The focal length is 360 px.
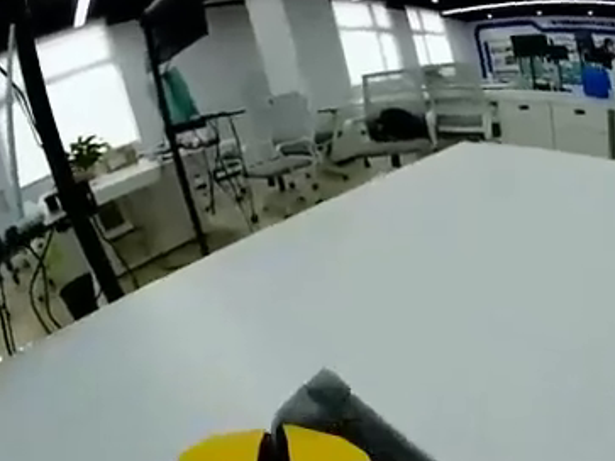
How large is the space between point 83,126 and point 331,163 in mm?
2965

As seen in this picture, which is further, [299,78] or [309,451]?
[299,78]

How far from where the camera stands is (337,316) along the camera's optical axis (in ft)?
0.882

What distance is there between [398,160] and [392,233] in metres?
2.080

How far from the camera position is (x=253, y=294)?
0.324 m

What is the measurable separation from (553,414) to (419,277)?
170 mm

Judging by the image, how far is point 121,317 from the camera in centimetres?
32.3

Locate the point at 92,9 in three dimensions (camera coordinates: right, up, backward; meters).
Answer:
(-2.541, 2.907, -3.272)

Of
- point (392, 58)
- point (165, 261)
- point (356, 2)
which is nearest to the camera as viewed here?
point (165, 261)

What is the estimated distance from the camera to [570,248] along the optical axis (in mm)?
286

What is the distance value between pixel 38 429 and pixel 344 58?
4.711 m

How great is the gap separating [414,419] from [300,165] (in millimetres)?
2675

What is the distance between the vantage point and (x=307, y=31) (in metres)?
3.823

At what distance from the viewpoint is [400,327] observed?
0.241 meters

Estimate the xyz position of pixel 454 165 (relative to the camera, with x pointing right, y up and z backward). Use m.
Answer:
(0.270, 0.123, -0.610)

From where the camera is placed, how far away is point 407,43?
5.793 m

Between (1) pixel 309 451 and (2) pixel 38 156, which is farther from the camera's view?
(2) pixel 38 156

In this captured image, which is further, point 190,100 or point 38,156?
point 38,156

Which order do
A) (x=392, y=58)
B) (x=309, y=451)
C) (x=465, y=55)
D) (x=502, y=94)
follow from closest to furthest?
(x=309, y=451), (x=502, y=94), (x=392, y=58), (x=465, y=55)

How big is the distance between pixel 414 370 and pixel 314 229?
0.866 feet

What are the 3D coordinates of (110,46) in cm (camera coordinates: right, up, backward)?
(-238.4, 244.2, -363.8)

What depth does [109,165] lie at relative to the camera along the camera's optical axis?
2.439 meters

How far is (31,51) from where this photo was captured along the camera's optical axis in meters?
0.394
